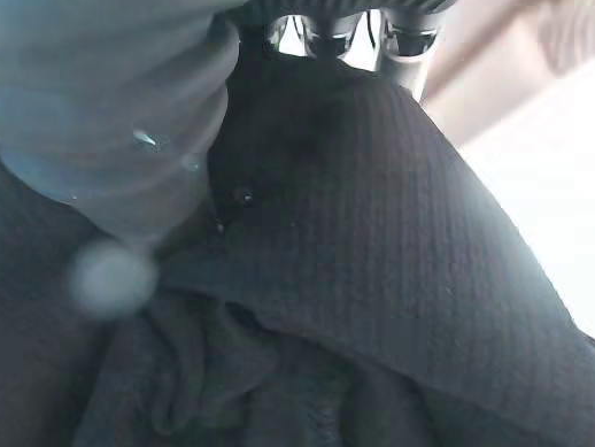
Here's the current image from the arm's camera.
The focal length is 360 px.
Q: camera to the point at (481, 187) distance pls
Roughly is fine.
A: 7 centimeters
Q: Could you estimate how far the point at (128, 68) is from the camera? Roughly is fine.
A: 5 centimeters
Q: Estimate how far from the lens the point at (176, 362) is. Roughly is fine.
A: 6 centimeters
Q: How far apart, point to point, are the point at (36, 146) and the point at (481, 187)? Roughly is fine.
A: 7 centimeters
